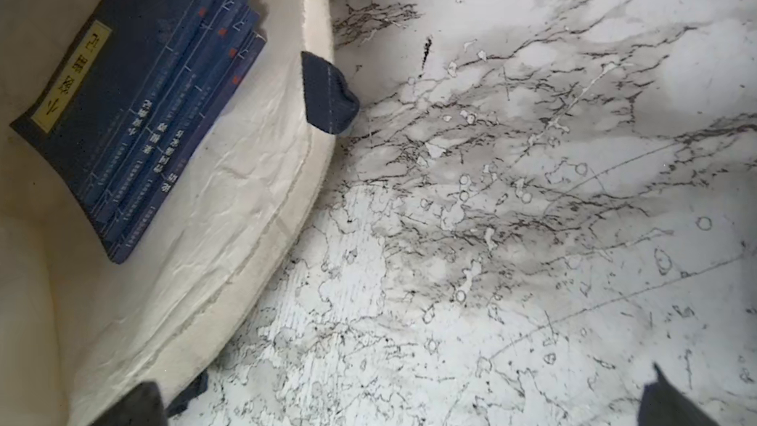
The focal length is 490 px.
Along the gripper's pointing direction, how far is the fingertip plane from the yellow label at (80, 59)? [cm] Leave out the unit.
30.9

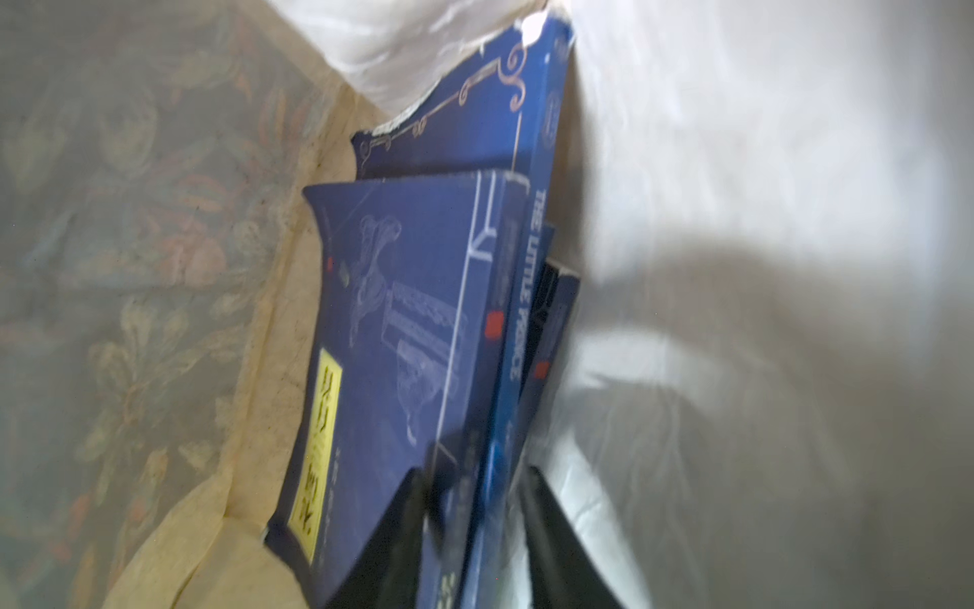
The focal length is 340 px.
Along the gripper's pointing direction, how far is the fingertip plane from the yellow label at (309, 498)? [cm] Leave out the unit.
4.5

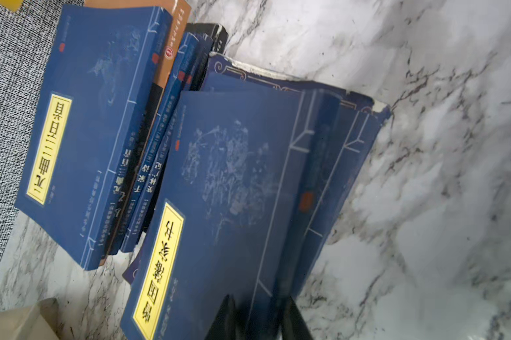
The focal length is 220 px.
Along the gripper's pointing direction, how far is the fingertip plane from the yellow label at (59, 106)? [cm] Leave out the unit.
14.8

